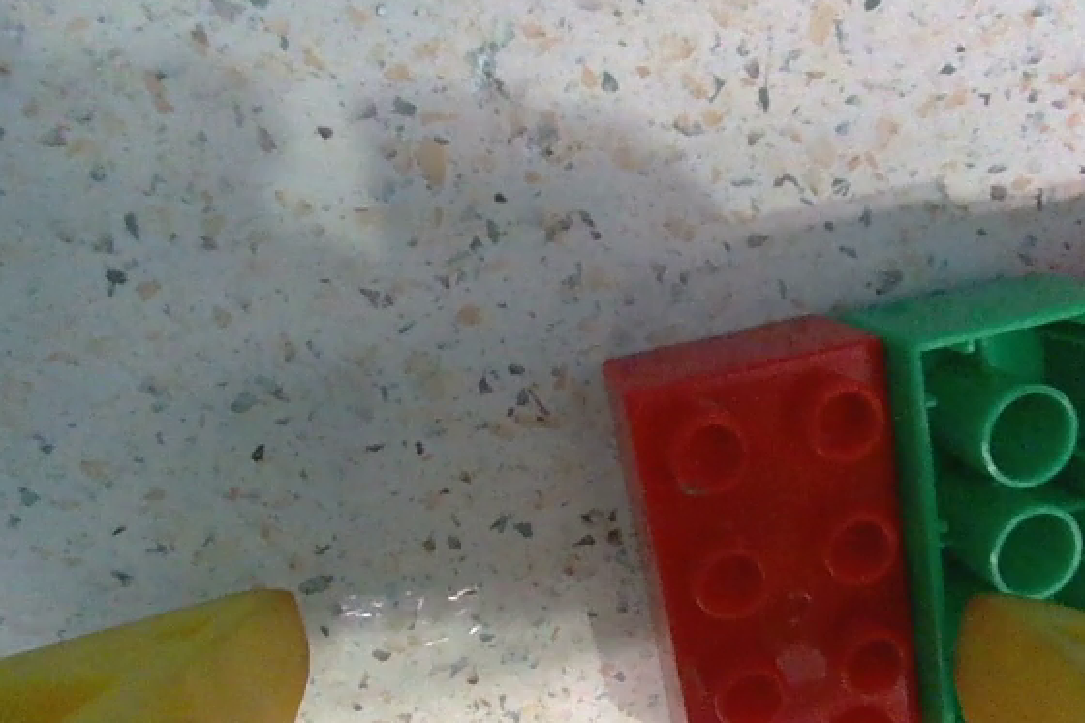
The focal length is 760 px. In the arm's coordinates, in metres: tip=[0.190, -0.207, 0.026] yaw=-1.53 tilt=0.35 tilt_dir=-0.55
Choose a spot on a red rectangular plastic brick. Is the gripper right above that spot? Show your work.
Red rectangular plastic brick: pixel (779, 561)
Spot straight below the gripper: (604, 572)
Gap right in the picture ≈ 0.018 m
Gap up in the picture ≈ 0.009 m
Picture right, in the arm's axes = (cos(yaw), sin(yaw)) = (cos(-1.53), sin(-1.53)) = (0.041, -0.999)
Picture up, in the arm's axes = (-sin(yaw), cos(yaw)) = (0.999, 0.041)
Move = gap right × picture right + gap up × picture up = 0.018 × (0.041, -0.999) + 0.009 × (0.999, 0.041) = (0.010, -0.018) m
New position = tip + move = (0.190, -0.207) + (0.010, -0.018) = (0.200, -0.225) m
Distance to move = √(0.010² + (-0.018)²) = 0.021 m
Lined up (within 0.02 m)? 0.021 ≥ 0.02, so no
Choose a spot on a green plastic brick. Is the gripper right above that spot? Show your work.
Green plastic brick: pixel (1014, 477)
Spot straight below the gripper: (604, 572)
Gap right in the picture ≈ 0.047 m
Gap up in the picture ≈ 0.019 m
Picture right, in the arm's axes = (cos(yaw), sin(yaw)) = (cos(-1.53), sin(-1.53)) = (0.041, -0.999)
Picture up, in the arm's axes = (-sin(yaw), cos(yaw)) = (0.999, 0.041)
Move = gap right × picture right + gap up × picture up = 0.047 × (0.041, -0.999) + 0.019 × (0.999, 0.041) = (0.021, -0.046) m
New position = tip + move = (0.190, -0.207) + (0.021, -0.046) = (0.211, -0.253) m
Distance to move = √(0.021² + (-0.046)²) = 0.051 m
Lined up (within 0.02 m)? 0.051 ≥ 0.02, so no
